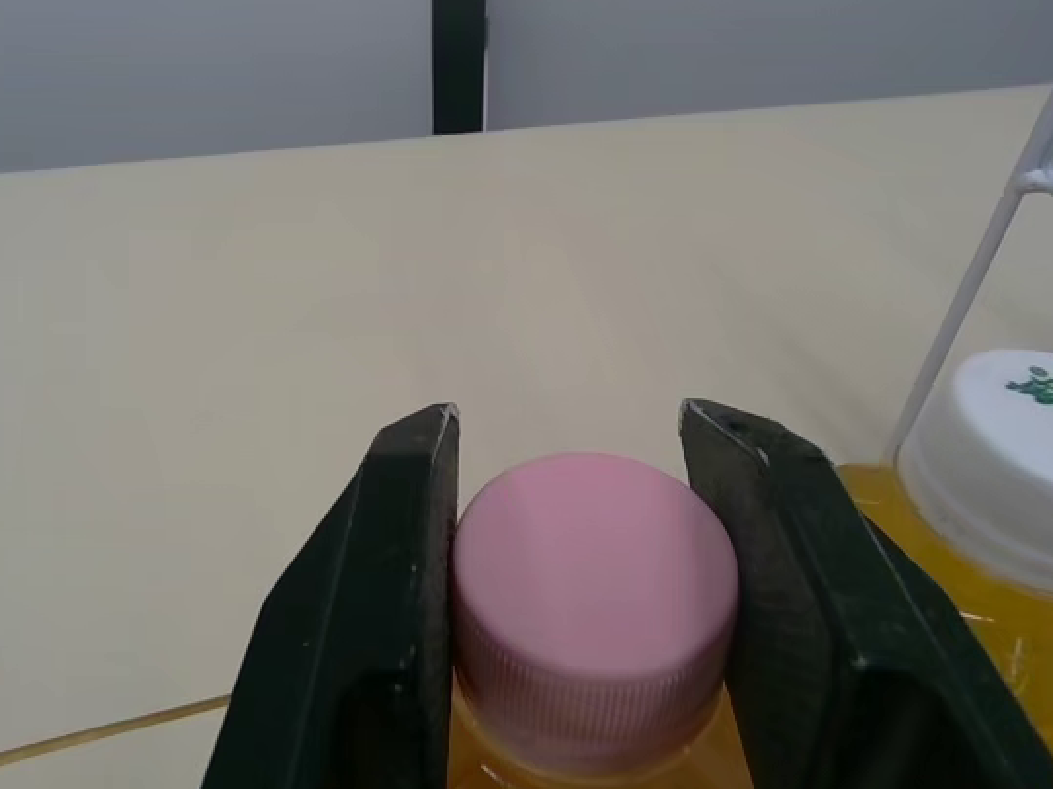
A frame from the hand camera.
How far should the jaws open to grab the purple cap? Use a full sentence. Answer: The width across the purple cap works out to 2.7 cm.
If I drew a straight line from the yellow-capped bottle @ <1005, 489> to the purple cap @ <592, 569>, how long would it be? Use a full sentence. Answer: distance from the yellow-capped bottle @ <1005, 489> to the purple cap @ <592, 569> is roughly 4.5 cm
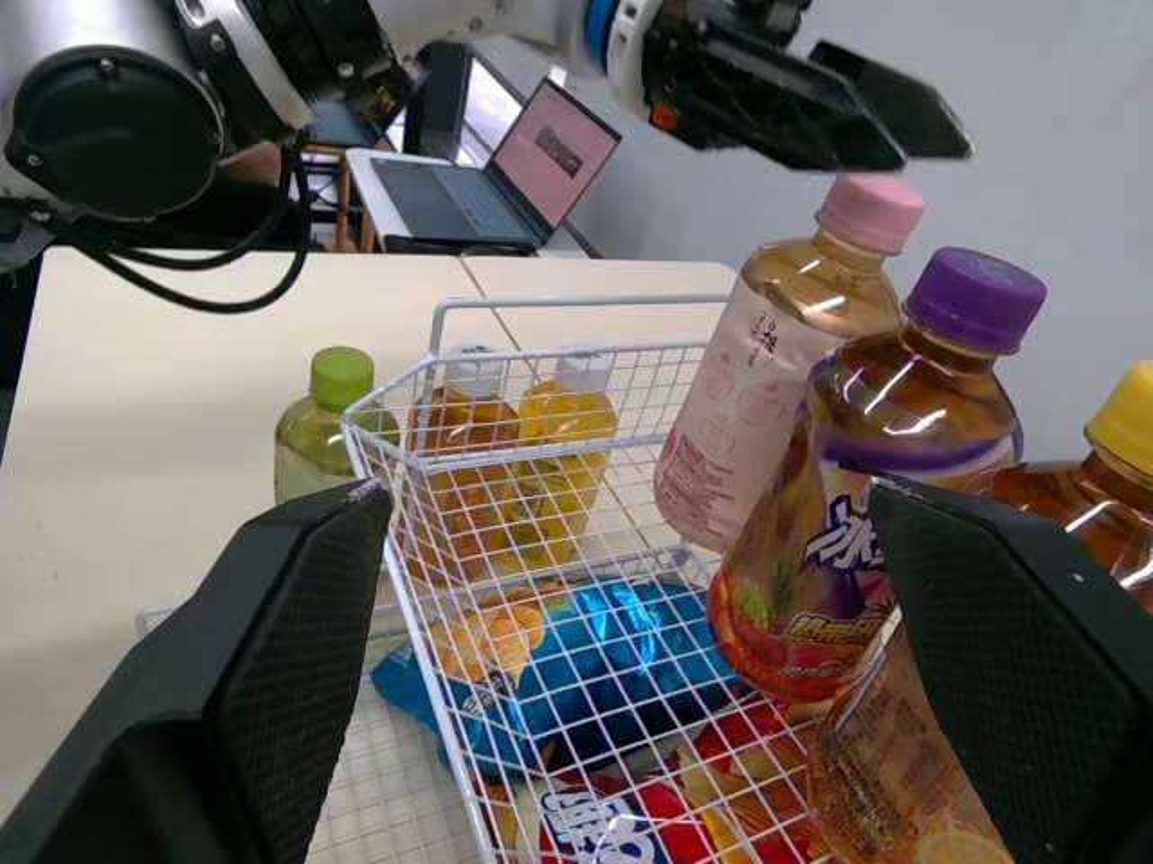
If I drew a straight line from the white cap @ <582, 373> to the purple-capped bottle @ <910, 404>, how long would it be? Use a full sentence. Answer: distance from the white cap @ <582, 373> to the purple-capped bottle @ <910, 404> is roughly 22.8 cm
